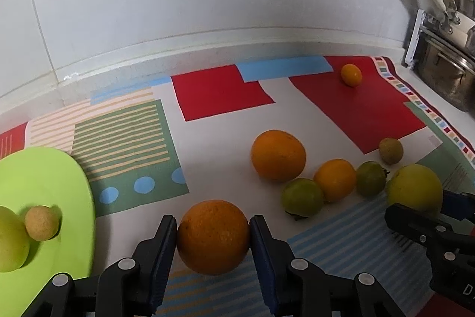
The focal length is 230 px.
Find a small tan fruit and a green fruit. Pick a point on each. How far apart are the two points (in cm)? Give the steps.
Small tan fruit: at (42, 223), depth ≈ 12.3 cm
Green fruit: at (301, 194), depth ≈ 13.9 cm
Offset across the image ≈ 17.7 cm
Depth offset = 13.9 − 12.3 = 1.6 cm
Distance = √(offset across the image² + depth offset²) = √(17.7² + 1.6²) = 17.8 cm
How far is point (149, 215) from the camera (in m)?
0.16
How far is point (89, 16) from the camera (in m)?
0.20
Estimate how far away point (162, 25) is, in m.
0.24
